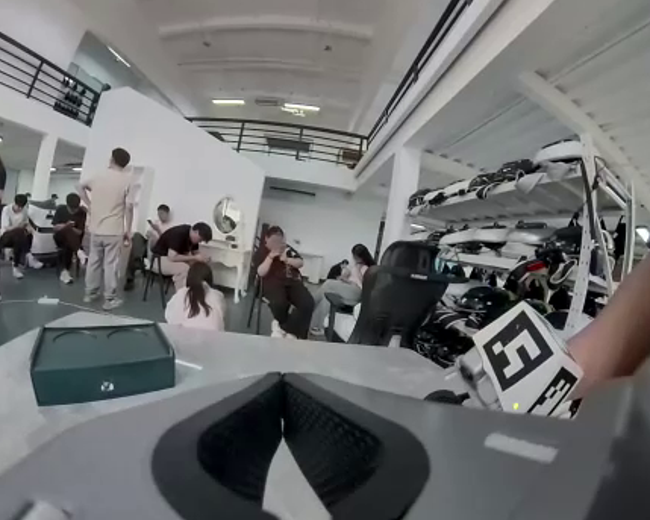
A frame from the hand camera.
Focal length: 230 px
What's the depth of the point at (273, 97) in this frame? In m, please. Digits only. 6.86
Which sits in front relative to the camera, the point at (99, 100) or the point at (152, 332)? point at (152, 332)
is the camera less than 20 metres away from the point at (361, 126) yes
